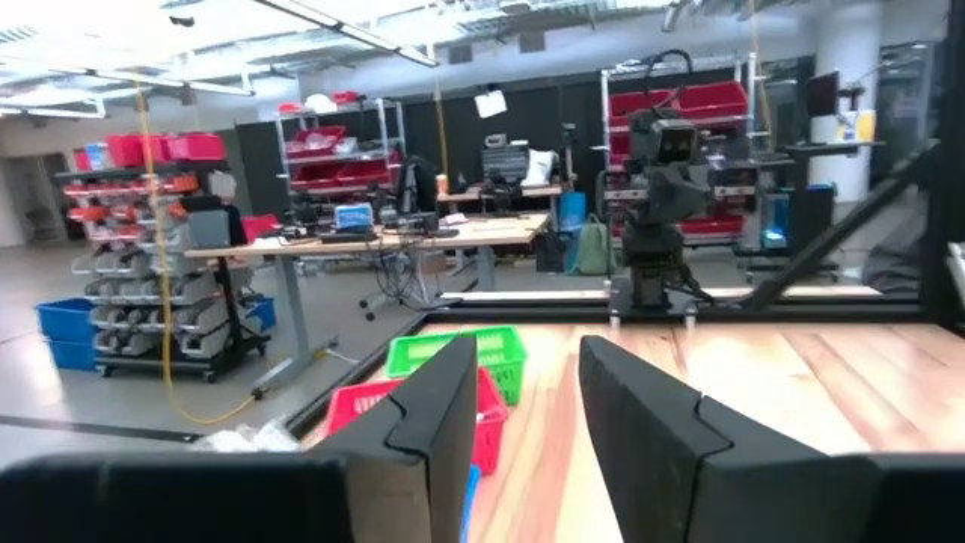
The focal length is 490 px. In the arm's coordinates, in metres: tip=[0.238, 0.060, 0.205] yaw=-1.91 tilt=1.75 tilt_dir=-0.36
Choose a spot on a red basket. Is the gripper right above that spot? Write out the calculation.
Red basket: pixel (359, 394)
Going straight down, the gripper lands: below the image
Gap right in the image ≈ -0.147 m
Gap up in the image ≈ 0.352 m
Image right, in the arm's axes = (cos(yaw), sin(yaw)) = (cos(-1.91), sin(-1.91)) = (-0.333, -0.943)
Image up, in the arm's axes = (-sin(yaw), cos(yaw)) = (0.943, -0.333)
Move = gap right × image right + gap up × image up = -0.147 × (-0.333, -0.943) + 0.352 × (0.943, -0.333) = (0.381, 0.021) m
New position = tip + move = (0.238, 0.060) + (0.381, 0.021) = (0.619, 0.081) m
Length of the move = √(0.381² + 0.021²) = 0.382 m
Lined up (within 0.02 m)? 0.382 ≥ 0.02, so no
